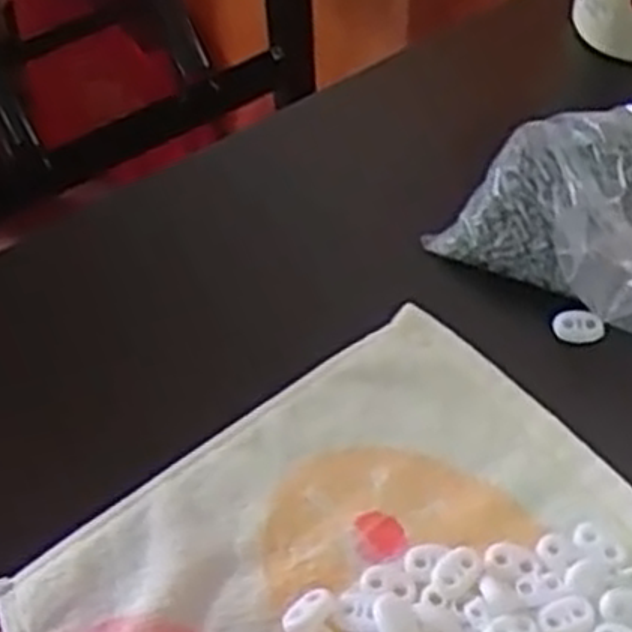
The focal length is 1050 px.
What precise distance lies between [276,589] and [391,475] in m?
0.067

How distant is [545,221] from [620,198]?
0.116 feet

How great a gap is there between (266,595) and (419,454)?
3.44 inches

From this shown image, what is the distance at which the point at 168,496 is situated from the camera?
43.6 cm

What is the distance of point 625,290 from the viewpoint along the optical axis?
453 millimetres

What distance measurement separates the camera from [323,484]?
434mm

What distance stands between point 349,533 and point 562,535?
86 millimetres

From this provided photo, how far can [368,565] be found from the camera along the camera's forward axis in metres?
0.413

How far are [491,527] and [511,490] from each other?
0.059ft

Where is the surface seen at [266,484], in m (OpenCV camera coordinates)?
(-0.021, 0.071, 0.439)

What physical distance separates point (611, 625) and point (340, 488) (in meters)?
0.120

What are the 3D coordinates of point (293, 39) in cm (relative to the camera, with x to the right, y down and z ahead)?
(-2.1, -26.2, 100.8)

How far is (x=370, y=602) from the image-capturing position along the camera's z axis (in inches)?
15.56

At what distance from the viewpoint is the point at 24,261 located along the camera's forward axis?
0.835 metres

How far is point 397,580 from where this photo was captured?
404 mm

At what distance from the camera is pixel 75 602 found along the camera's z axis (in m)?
0.409

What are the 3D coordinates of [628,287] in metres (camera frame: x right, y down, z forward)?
(0.136, -0.012, 0.452)

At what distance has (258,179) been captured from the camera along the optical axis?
730mm
